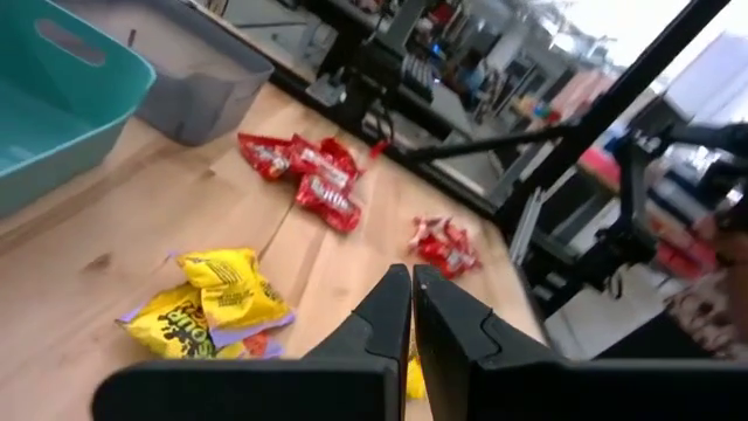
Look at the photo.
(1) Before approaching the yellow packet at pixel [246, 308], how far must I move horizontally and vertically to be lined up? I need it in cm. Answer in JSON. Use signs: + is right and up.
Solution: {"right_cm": -9.5, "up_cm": -8.4}
